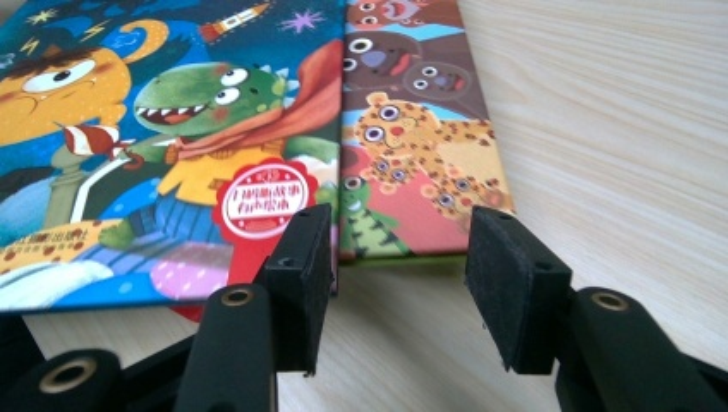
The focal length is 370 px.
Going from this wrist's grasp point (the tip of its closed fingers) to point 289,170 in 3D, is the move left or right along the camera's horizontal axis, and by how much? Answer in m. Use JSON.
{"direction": "left", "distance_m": 0.034}

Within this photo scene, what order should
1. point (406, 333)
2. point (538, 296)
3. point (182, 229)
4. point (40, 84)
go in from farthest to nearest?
point (40, 84) > point (406, 333) > point (182, 229) > point (538, 296)

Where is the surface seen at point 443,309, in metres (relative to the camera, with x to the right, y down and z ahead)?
(0.031, 0.040, 0.143)

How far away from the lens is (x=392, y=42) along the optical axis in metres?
0.185

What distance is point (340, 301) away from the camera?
0.493 ft

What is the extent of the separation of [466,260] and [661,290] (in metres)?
0.079

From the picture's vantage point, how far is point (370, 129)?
0.153 m

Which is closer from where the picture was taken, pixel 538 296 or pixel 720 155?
pixel 538 296

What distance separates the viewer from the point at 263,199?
0.397 ft

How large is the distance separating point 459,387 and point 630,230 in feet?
0.312

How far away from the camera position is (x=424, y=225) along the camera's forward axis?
0.126 m

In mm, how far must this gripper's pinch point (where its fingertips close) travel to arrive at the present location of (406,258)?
16

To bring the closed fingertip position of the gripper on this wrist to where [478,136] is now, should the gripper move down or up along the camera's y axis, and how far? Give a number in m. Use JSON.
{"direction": "up", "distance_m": 0.033}

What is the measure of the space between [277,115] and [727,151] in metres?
0.198

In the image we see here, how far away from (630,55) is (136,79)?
0.261 m

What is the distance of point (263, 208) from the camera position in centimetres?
11.8

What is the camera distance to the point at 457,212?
0.127m

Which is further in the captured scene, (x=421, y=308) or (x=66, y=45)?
(x=66, y=45)

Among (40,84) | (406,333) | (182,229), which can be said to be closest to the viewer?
(182,229)

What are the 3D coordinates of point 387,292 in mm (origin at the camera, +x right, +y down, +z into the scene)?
(10, 35, 150)

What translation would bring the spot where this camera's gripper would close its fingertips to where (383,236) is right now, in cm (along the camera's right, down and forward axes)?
(-0.2, 0.4, 1.3)

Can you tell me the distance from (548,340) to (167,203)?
0.119m

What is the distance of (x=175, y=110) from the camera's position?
16.4 cm

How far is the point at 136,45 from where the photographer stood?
0.651 ft

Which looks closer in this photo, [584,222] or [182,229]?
[182,229]

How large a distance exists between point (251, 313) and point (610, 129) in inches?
7.46

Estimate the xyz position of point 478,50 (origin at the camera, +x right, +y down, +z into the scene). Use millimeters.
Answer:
(69, -94, 225)
